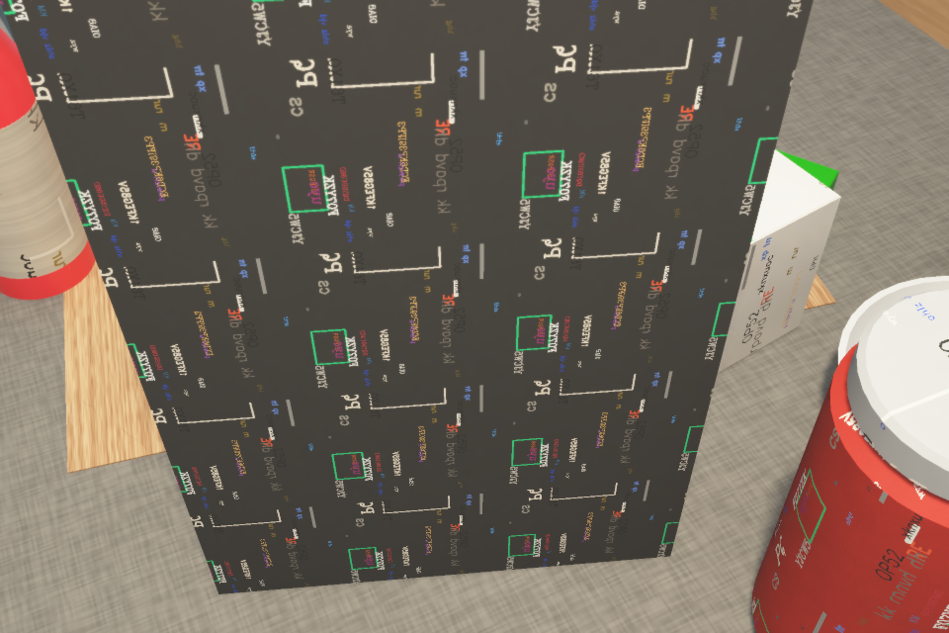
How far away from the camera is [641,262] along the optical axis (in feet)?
0.991

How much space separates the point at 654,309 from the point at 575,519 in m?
0.116

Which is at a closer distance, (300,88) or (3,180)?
(300,88)

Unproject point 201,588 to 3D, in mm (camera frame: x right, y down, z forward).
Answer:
(-109, 109, 418)

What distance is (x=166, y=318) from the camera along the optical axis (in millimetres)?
301

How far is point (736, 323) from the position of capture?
471 millimetres

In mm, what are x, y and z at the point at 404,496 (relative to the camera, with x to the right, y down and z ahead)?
(-25, 65, 378)

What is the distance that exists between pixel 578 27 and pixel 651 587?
25.2cm

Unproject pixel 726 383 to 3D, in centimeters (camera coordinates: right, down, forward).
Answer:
(11.8, 3.1, 49.0)

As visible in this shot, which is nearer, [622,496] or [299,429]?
[299,429]

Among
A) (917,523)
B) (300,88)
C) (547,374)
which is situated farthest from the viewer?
(547,374)

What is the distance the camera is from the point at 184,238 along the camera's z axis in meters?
0.280

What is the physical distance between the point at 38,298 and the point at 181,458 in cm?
22.3

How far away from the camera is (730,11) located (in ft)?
0.802

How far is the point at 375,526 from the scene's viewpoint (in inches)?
15.37

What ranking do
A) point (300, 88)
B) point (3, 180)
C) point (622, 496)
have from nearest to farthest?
point (300, 88)
point (622, 496)
point (3, 180)

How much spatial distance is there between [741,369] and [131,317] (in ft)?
0.981

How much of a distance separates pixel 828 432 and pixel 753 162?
90 mm

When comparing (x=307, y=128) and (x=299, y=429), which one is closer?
(x=307, y=128)

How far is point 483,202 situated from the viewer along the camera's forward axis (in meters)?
0.280

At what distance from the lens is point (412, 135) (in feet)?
0.860

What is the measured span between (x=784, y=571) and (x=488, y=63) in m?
0.214

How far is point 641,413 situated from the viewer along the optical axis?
355mm
